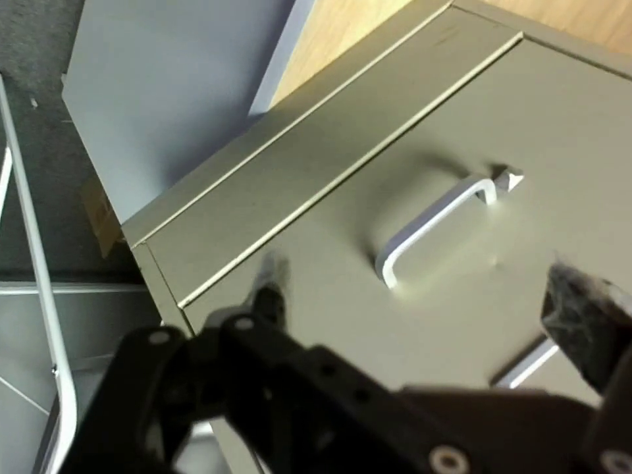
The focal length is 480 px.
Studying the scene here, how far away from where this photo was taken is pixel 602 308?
12.9 cm

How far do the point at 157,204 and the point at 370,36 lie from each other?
0.259 m

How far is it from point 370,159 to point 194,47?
1.039 ft

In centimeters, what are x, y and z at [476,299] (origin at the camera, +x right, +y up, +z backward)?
(9.8, -3.8, -29.4)

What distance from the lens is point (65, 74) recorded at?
1.115 metres

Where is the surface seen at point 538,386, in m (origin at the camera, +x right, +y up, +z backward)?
(0.118, -0.079, -0.257)

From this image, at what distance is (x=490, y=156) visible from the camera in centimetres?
34.6

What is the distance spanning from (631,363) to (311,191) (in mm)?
302

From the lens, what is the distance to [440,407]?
0.090 metres

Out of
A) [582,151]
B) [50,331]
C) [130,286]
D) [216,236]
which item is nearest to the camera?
[582,151]

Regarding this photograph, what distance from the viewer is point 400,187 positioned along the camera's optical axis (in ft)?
1.176

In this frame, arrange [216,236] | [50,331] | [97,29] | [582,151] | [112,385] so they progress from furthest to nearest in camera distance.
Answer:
[97,29] → [50,331] → [216,236] → [582,151] → [112,385]

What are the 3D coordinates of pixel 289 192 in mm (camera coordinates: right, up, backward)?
(-22, 36, -391)

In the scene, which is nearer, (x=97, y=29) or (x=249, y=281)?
(x=249, y=281)

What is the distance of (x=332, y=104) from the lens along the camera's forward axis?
0.433 metres

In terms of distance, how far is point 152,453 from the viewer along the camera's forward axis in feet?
0.260

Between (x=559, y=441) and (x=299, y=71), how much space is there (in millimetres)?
423

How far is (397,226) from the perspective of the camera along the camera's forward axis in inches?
13.40

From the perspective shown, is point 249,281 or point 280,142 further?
point 280,142

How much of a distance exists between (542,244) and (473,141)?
0.099 metres

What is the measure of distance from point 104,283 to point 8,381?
1.569 feet

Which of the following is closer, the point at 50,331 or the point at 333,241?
the point at 333,241

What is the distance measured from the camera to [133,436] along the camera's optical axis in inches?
3.15
